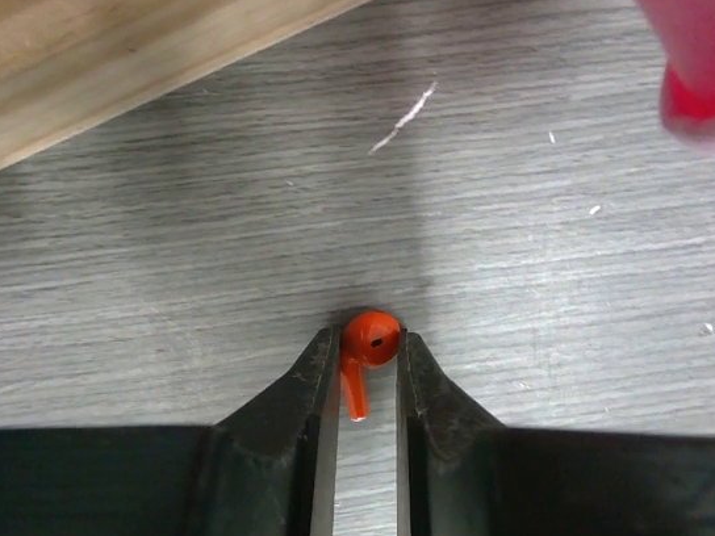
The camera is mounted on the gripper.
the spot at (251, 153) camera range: 14.1 cm
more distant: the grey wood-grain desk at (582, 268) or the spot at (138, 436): the grey wood-grain desk at (582, 268)
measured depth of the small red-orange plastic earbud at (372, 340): 14.2 cm
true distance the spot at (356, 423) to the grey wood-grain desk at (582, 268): 8.2 cm
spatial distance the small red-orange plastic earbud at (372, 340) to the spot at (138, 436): 11.0 cm
